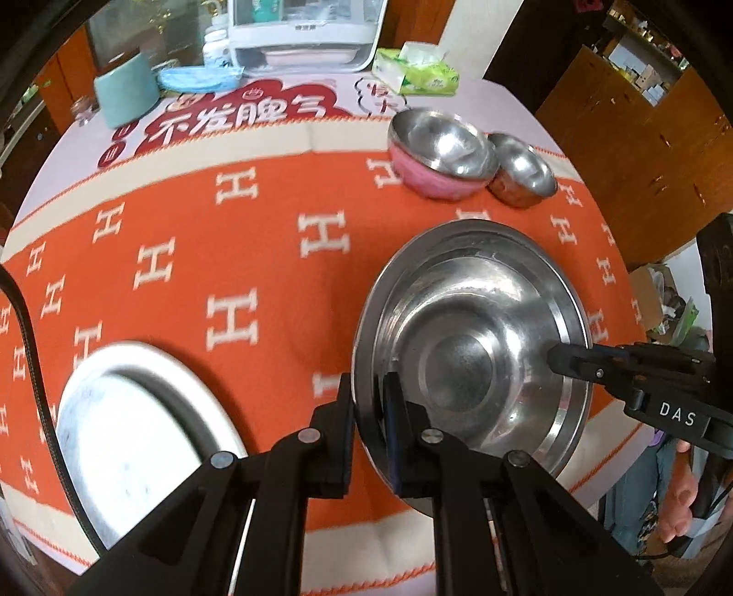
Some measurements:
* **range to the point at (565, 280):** 13.8 centimeters
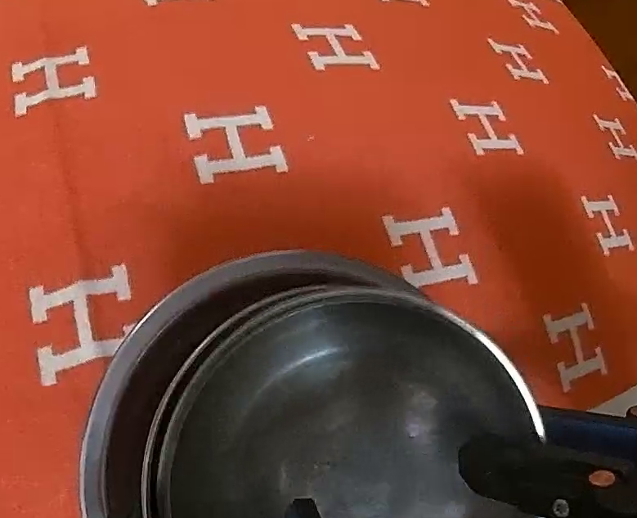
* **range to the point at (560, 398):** 25.3 centimeters
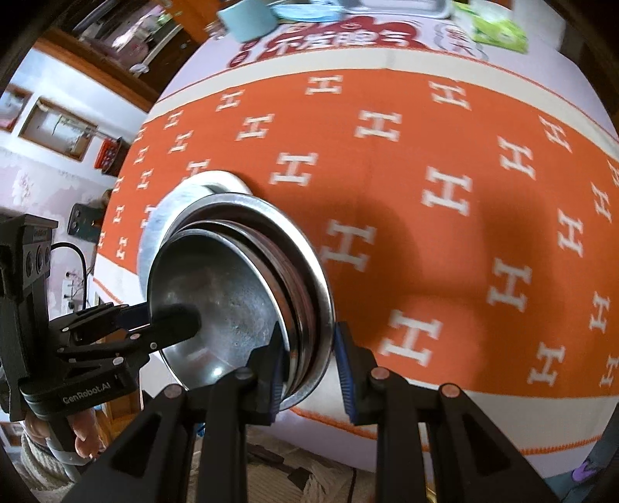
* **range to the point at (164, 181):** 34.5 centimeters
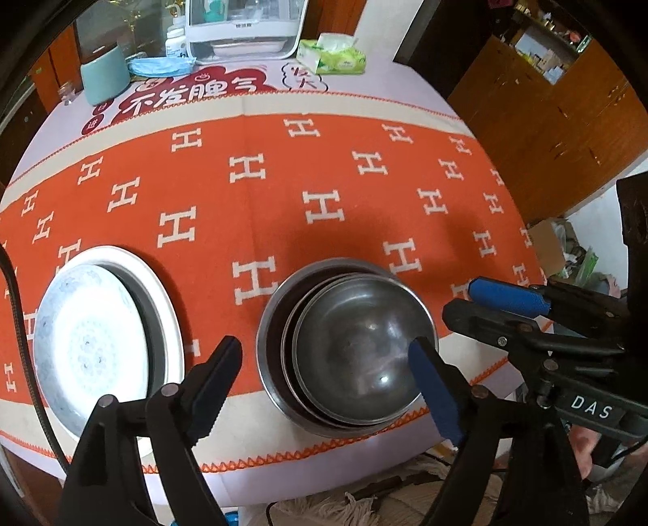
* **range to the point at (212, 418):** 7.6 centimeters
